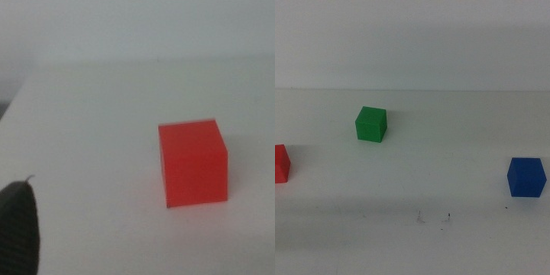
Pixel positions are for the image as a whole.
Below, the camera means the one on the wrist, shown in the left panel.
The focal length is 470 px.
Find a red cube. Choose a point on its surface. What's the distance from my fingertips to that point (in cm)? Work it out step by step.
Where the fingertips would meet: at (185, 206), depth: about 11.9 cm
Red cube: at (193, 161), depth: about 36.4 cm
Forward = object depth - fingertip depth = 36.4 - 11.9 = 24.5 cm
Right of the fingertips: about 1.4 cm
Down from the fingertips: about 2.5 cm
Total distance = sqrt(forward^2 + right^2 + down^2) = sqrt(24.5^2 + 1.4^2 + 2.5^2) = 24.7 cm
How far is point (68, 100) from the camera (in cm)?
56.4
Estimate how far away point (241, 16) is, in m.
0.625
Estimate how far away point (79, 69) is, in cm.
64.2
